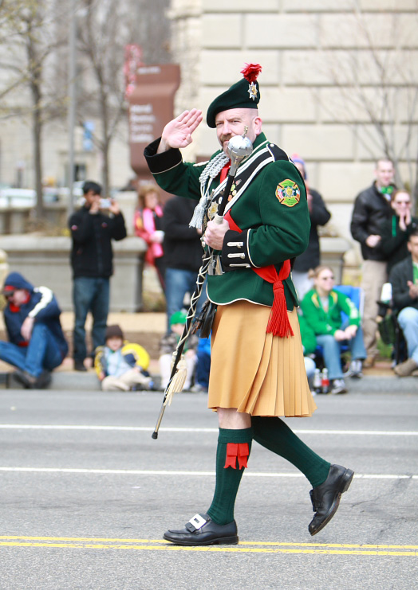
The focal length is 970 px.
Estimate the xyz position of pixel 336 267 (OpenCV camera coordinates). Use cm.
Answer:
(182, -40, 1391)

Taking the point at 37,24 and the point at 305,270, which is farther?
the point at 37,24

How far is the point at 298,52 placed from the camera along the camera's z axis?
55.6ft

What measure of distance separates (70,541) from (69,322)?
30.3ft

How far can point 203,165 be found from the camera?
5.00 metres

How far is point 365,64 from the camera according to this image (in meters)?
16.4

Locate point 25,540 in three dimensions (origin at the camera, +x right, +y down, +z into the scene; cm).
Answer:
(-89, 119, 471)

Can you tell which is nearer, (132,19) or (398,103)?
(398,103)

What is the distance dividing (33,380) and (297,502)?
17.5 feet

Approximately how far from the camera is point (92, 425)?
26.6ft

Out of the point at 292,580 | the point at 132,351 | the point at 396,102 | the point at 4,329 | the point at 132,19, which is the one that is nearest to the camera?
the point at 292,580

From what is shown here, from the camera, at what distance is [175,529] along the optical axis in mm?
4812

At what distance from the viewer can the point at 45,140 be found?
59.7 meters

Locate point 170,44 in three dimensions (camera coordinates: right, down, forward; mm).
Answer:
(-1218, -7912, 30672)

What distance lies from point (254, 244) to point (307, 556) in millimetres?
1461

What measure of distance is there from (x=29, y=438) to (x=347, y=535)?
3.37 meters

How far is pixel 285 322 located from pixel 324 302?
5.68 meters

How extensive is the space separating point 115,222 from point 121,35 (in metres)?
25.1

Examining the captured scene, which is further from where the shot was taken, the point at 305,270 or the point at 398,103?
the point at 398,103

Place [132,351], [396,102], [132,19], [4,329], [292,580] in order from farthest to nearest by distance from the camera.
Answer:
[132,19] > [396,102] > [4,329] > [132,351] > [292,580]

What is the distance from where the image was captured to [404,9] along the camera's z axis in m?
16.6

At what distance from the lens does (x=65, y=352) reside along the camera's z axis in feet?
34.7

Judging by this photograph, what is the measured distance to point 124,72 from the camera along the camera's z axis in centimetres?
2772
